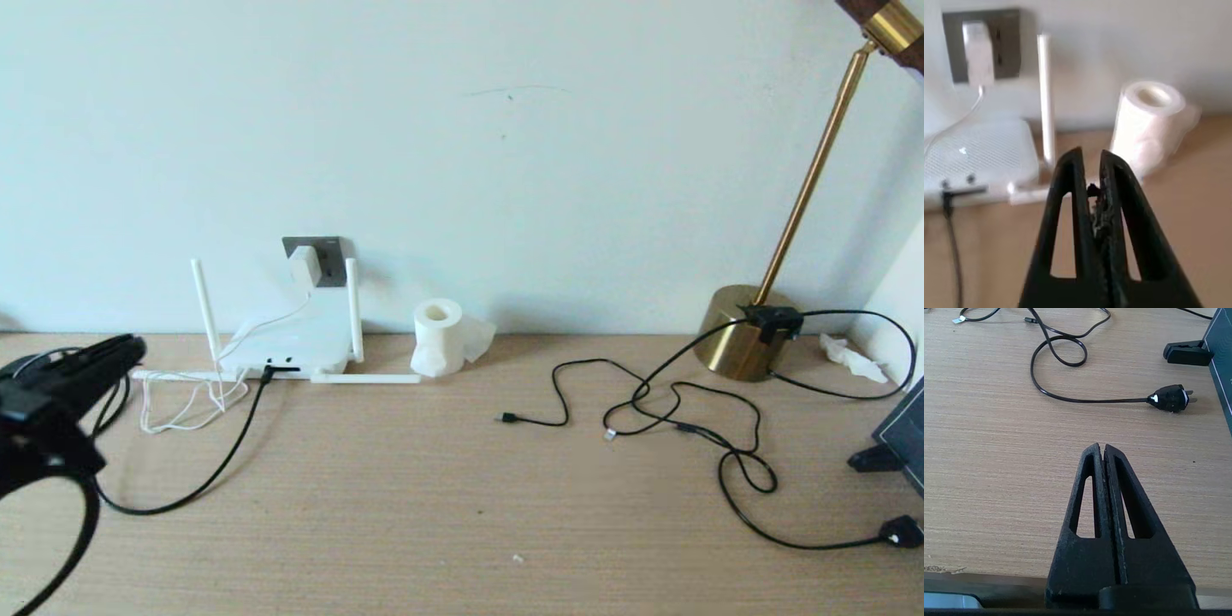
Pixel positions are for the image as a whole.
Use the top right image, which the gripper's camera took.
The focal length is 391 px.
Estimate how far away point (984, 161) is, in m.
0.493
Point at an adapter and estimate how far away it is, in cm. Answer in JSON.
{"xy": [978, 54], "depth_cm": 43.9}
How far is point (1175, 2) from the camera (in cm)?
48.9
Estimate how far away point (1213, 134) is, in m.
0.603
